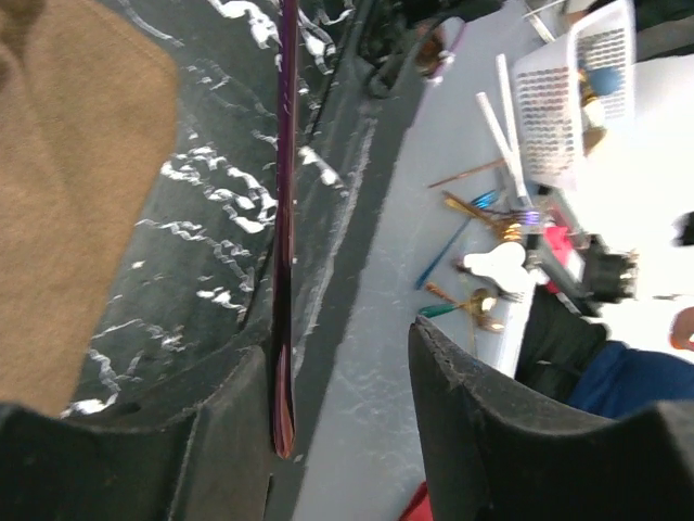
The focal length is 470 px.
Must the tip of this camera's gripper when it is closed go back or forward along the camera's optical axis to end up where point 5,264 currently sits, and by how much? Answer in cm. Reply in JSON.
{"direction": "forward", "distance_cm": 9.1}

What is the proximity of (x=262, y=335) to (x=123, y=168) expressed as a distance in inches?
8.84

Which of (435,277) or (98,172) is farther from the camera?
(435,277)

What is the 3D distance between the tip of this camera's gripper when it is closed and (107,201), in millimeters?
209

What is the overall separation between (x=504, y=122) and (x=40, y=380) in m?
0.668

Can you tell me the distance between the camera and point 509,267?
731 millimetres

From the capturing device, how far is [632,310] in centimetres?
115.5

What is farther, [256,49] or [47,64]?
[256,49]

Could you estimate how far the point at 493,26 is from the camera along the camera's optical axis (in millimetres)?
677

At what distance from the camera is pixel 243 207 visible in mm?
384

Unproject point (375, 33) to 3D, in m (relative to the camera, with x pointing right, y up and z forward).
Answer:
(0.030, 0.232, 0.479)

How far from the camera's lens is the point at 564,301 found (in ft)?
3.435

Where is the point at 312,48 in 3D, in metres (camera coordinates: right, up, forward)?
(-0.031, 0.193, 0.427)

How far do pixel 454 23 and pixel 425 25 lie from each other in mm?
124

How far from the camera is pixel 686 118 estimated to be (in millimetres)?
2104

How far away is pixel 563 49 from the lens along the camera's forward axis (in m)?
0.653

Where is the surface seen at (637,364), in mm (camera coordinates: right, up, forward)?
(640, -228, 1014)

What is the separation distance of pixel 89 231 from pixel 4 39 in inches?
4.14

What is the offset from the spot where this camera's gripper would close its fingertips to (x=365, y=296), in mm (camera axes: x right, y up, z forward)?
(21, -20, 356)

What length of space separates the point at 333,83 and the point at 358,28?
0.070m

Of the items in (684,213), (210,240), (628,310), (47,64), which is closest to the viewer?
(47,64)

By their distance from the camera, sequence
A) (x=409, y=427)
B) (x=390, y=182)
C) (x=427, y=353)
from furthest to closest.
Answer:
(x=409, y=427) > (x=390, y=182) > (x=427, y=353)

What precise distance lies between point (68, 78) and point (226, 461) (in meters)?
0.259

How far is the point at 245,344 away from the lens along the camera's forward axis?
11.2cm

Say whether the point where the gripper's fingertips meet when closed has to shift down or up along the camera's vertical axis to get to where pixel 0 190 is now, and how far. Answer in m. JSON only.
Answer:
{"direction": "up", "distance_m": 0.054}

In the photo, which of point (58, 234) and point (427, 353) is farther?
point (58, 234)

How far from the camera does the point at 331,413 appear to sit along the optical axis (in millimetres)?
479
